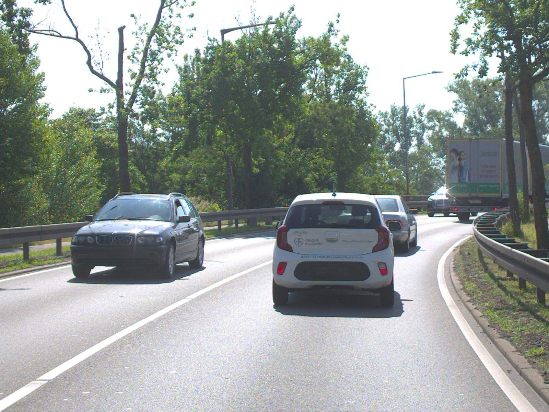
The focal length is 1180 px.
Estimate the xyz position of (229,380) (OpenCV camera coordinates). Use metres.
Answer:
(-0.36, 1.37, 9.31)

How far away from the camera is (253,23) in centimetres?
4529

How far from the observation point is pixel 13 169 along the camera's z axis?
35.3 meters

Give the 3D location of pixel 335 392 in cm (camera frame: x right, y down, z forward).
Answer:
(45, 138, 877)

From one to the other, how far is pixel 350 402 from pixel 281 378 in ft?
4.09

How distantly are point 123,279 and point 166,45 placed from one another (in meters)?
14.8

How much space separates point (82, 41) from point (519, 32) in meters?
15.7

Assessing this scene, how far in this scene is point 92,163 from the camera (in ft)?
141

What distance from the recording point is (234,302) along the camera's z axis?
52.1 feet

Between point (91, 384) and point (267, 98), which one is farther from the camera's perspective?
point (267, 98)

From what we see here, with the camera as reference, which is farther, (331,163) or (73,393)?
(331,163)

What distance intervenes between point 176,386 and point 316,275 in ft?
17.6

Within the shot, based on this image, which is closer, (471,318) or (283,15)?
(471,318)

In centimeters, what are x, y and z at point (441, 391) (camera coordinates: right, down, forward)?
(125, 138, 883)

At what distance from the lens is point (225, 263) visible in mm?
23690

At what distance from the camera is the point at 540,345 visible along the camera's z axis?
10723mm

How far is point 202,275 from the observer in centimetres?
2057

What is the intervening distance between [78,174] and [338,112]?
22309 millimetres

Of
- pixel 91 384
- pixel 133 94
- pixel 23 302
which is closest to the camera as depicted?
pixel 91 384

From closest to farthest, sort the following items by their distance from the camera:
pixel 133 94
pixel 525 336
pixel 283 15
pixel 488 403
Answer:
pixel 488 403
pixel 525 336
pixel 133 94
pixel 283 15

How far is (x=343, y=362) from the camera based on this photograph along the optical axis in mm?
10289

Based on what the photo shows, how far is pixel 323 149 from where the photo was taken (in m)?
61.8

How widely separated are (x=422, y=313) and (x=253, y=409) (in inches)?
262
